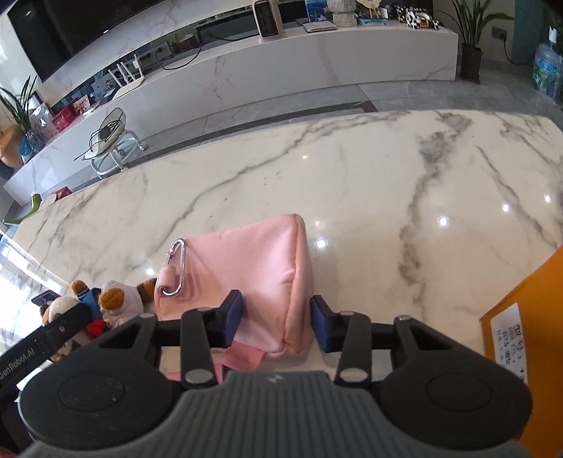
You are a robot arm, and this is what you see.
Prompt: Camera-to-pixel x=59, y=222 range?
Response: 337mm.

Prompt: Report the depth value at the white TV bench seen at x=317, y=60.
Response: 1027mm.

Prompt: From the camera, how far is the pink fabric pouch seen at x=253, y=278?
Response: 136mm.

Prompt: Camera distance of the silver carabiner seen at x=174, y=268?
Response: 161mm.

Prompt: i need the depth for the small stool seen at x=113, y=141
Response: 1047mm.

